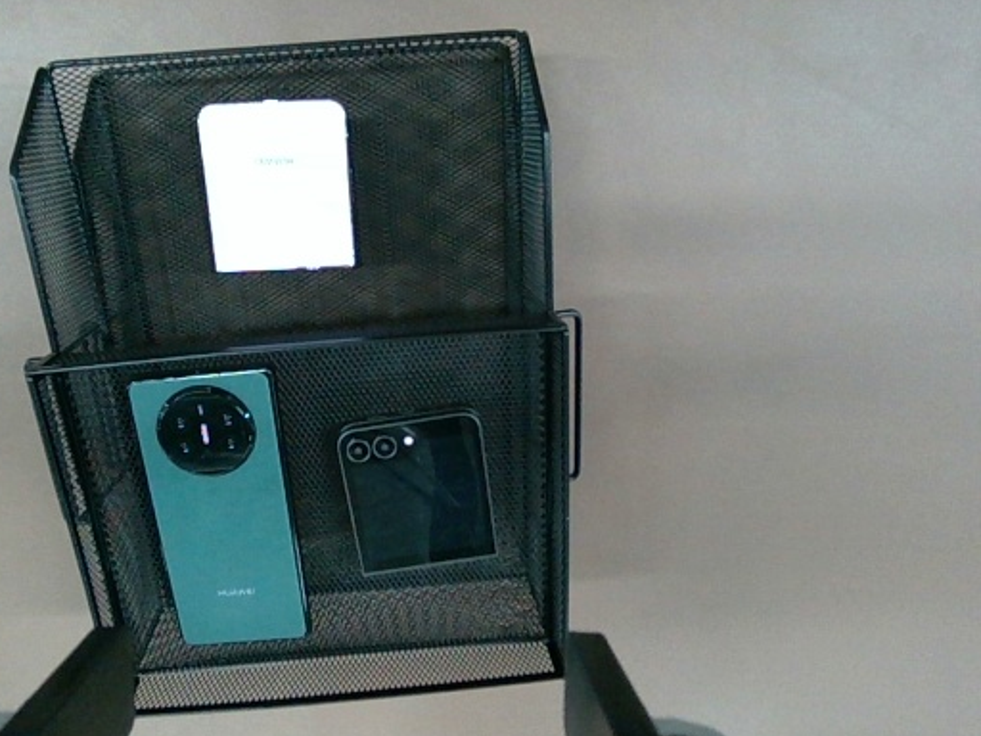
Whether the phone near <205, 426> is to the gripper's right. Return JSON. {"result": false}
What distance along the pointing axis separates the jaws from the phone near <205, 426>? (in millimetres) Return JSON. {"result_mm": 212}
